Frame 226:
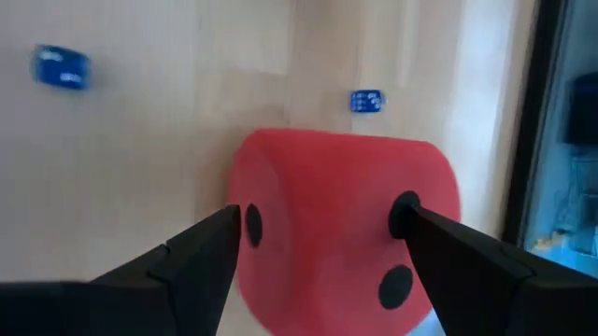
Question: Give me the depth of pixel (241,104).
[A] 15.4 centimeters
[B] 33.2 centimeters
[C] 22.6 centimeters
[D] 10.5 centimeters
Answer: A

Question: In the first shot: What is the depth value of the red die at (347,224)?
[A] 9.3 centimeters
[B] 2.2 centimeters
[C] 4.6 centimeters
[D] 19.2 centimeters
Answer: A

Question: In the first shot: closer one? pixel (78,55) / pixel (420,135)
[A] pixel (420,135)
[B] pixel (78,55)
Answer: B

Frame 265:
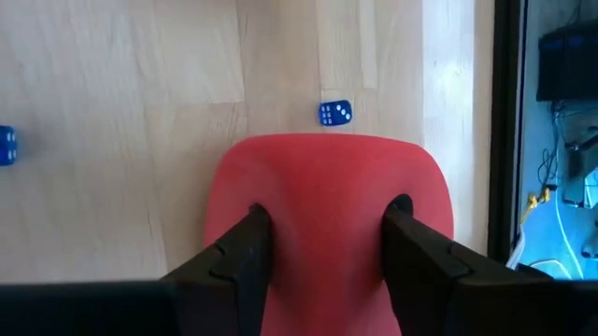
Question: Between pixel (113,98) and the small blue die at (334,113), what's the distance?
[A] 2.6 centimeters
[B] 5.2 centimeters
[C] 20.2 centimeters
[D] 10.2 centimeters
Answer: D

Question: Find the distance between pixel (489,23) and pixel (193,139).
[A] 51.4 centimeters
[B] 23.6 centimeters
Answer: B

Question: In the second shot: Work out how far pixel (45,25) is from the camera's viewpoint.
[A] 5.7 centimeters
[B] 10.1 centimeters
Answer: B

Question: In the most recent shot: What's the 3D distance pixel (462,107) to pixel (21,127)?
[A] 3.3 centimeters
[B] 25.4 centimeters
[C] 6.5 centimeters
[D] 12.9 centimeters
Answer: B

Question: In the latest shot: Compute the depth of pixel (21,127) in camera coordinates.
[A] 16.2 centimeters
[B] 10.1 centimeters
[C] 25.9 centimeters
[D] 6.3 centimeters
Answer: B

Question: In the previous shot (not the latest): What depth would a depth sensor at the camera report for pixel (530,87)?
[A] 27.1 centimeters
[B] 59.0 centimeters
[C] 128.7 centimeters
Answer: A

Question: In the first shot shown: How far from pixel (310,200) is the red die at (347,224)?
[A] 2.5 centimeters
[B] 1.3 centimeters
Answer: B

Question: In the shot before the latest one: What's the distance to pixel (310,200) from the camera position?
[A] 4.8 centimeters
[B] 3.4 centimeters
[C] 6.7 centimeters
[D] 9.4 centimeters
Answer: D

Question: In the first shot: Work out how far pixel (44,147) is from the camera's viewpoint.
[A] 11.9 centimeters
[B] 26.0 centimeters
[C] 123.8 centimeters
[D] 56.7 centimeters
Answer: A

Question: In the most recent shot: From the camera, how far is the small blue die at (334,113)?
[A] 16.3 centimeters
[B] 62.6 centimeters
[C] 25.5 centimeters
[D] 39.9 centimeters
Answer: A

